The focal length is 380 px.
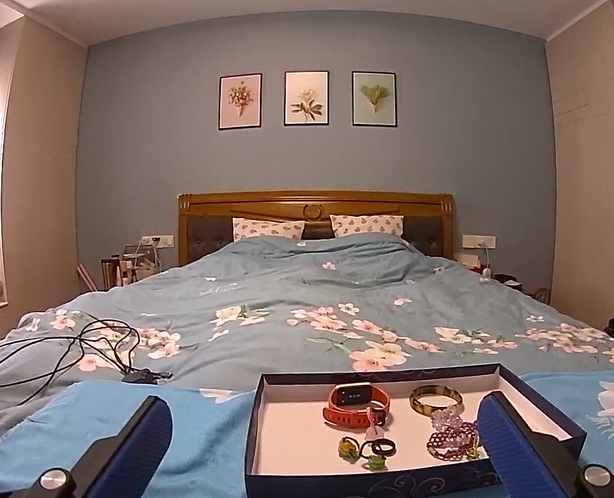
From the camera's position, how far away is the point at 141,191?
2.558 metres

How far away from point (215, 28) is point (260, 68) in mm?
520

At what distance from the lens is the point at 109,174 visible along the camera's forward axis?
2.562m

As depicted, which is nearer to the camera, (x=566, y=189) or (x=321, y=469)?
(x=321, y=469)

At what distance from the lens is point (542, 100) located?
232.7 cm

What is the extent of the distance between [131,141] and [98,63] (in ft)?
2.733

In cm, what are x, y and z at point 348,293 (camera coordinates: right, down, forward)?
(14.1, 14.9, 128.1)

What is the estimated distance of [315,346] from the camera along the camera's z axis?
0.689 m

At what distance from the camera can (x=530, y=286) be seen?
2451 mm

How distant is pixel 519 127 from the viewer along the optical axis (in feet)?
7.743

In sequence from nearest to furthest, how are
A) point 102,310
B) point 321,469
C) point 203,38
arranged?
point 321,469 → point 102,310 → point 203,38

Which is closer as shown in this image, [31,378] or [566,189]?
[31,378]

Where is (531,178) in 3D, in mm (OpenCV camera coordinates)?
(1596, -551, 2384)

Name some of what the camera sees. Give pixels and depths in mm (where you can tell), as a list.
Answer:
- black cable (72, 355)
- purple bead bracelet (453, 439)
- orange watch (357, 403)
- black ring (380, 448)
- gold bangle (436, 399)
- dark blue shallow tray (369, 485): 234 mm

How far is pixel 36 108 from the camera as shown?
6.613ft

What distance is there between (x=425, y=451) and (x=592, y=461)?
17.0 cm

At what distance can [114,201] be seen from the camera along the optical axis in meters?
2.575

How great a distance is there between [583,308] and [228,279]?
7.167 feet
